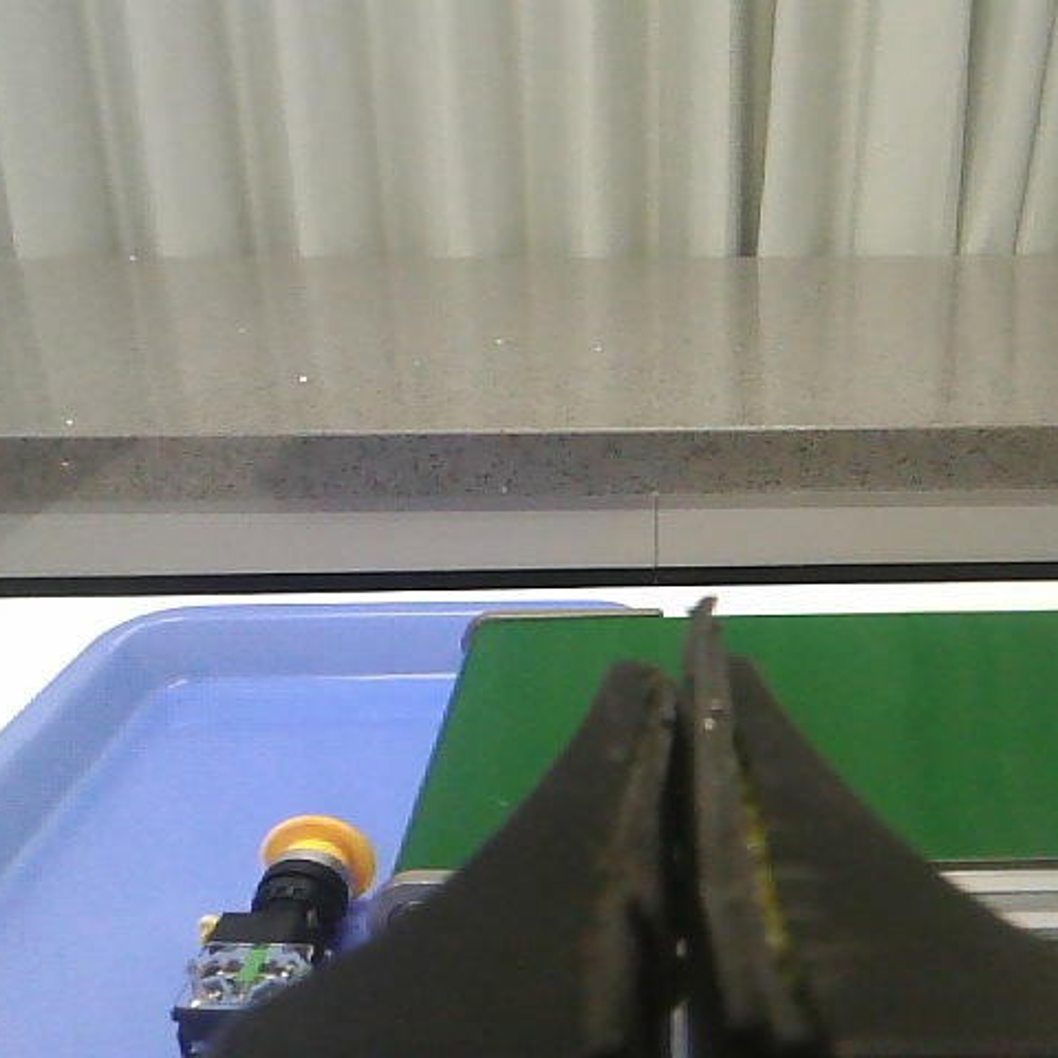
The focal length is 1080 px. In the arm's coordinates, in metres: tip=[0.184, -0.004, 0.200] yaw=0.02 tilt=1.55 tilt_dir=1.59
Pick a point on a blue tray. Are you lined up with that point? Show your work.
Blue tray: pixel (104, 770)
Spot straight below the gripper: below the picture
Gap right in the picture ~ -0.221 m
Gap up in the picture ~ 0.271 m
Picture right, in the arm's axes = (cos(yaw), sin(yaw)) = (cos(0.02), sin(0.02)) = (1.000, 0.020)
Picture up, in the arm's axes = (-sin(yaw), cos(yaw)) = (-0.020, 1.000)
Move = gap right * picture right + gap up * picture up = -0.221 * (1.000, 0.020) + 0.271 * (-0.020, 1.000) = (-0.226, 0.267) m
Goal = tip + move = (0.184, -0.004) + (-0.226, 0.267) = (-0.042, 0.263) m
Length of the move = sqrt((-0.226)**2 + 0.267**2) = 0.350 m
Lined up (within 0.02 m)? 0.350 >= 0.02, so no
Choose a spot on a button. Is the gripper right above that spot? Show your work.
Button: pixel (278, 911)
Spot straight below the gripper: below the picture
Gap right in the picture ~ -0.118 m
Gap up in the picture ~ 0.172 m
Picture right, in the arm's axes = (cos(yaw), sin(yaw)) = (cos(0.02), sin(0.02)) = (1.000, 0.020)
Picture up, in the arm's axes = (-sin(yaw), cos(yaw)) = (-0.020, 1.000)
Move = gap right * picture right + gap up * picture up = -0.118 * (1.000, 0.020) + 0.172 * (-0.020, 1.000) = (-0.121, 0.170) m
Goal = tip + move = (0.184, -0.004) + (-0.121, 0.170) = (0.063, 0.166) m
Length of the move = sqrt((-0.121)**2 + 0.170**2) = 0.209 m
Lined up (within 0.02 m)? 0.209 >= 0.02, so no
